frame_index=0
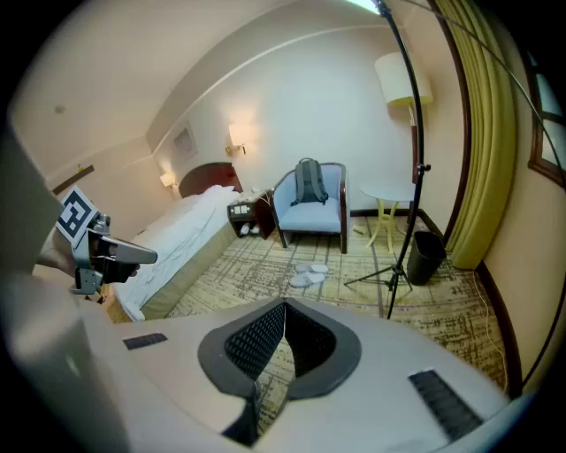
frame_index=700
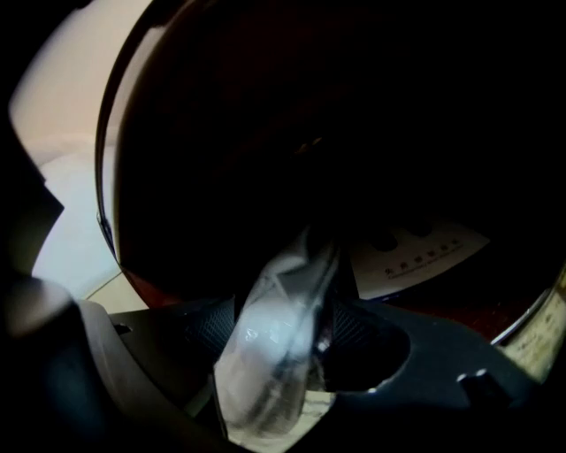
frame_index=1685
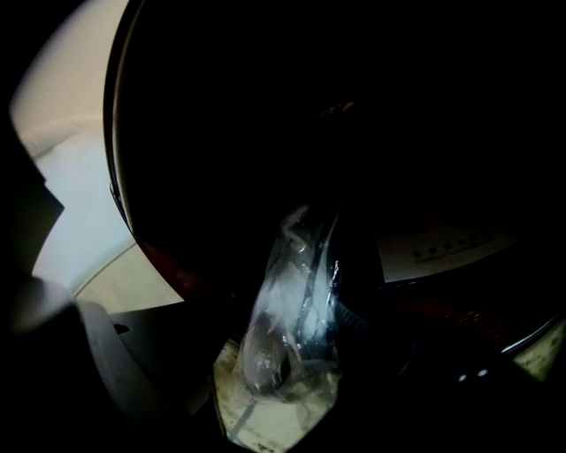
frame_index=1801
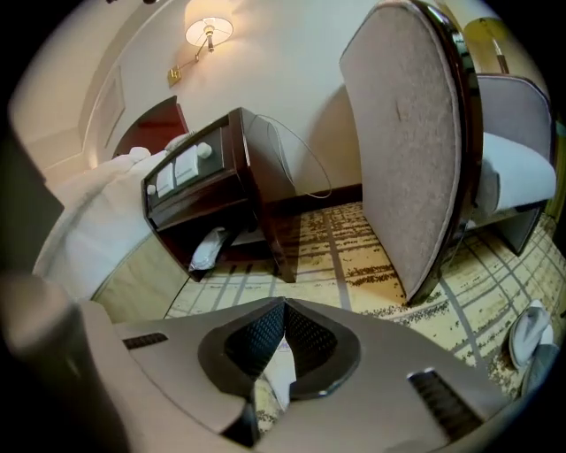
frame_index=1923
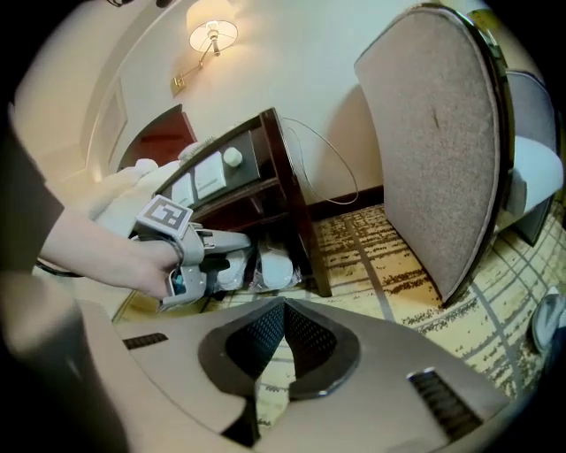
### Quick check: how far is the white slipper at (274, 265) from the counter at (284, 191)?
8.8 inches.

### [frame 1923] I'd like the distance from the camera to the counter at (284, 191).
9.3 inches.

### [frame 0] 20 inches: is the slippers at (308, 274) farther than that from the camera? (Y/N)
Y.

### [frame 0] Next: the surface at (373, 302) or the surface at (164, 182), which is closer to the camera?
The surface at (373, 302).

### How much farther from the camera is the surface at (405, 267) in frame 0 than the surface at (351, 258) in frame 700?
25.7 inches.

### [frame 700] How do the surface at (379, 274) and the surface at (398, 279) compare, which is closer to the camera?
The surface at (398, 279).

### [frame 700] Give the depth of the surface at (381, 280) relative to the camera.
5.3 inches.

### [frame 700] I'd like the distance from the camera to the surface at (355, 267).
7.0 inches.

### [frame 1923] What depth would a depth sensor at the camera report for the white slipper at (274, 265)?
14.8 inches.

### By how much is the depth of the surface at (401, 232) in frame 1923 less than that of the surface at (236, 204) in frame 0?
50.2 inches.

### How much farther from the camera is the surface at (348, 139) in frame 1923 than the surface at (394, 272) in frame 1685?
18.1 inches.

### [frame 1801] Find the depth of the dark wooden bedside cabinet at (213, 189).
11.3 inches.

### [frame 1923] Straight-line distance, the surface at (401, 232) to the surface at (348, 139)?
20.1 inches.

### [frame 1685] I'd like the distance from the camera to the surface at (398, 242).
5.1 inches.

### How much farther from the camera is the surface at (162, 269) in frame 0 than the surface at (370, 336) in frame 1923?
38.5 inches.

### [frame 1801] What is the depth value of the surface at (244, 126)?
9.4 inches.

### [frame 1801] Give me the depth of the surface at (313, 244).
21.9 inches.

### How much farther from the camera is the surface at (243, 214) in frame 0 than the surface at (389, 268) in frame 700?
59.8 inches.

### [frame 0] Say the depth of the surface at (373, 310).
28.3 inches.

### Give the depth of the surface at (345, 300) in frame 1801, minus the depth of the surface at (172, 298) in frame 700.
6.7 inches.

